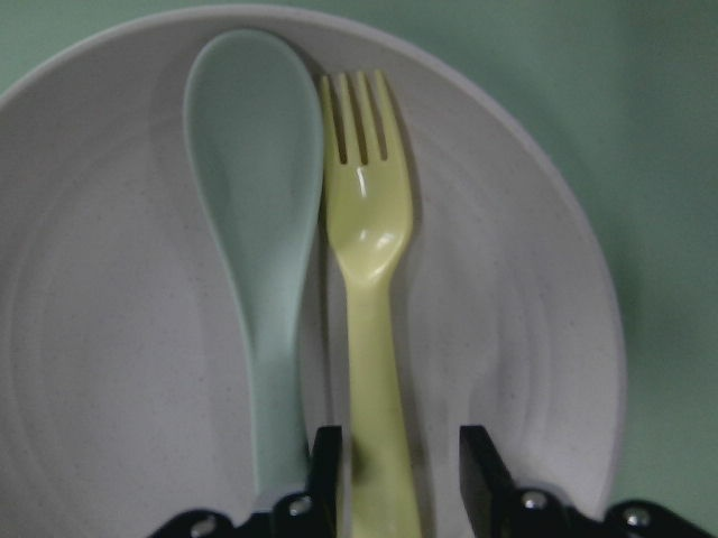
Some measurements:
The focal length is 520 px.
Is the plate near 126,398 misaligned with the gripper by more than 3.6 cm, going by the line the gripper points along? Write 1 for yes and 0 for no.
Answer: 1
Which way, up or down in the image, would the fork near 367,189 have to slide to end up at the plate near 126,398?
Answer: Down.
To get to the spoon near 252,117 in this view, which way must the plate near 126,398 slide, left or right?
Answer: Right.
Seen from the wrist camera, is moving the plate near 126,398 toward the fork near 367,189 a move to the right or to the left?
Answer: Right.
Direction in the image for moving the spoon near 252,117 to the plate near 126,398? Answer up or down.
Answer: Down.
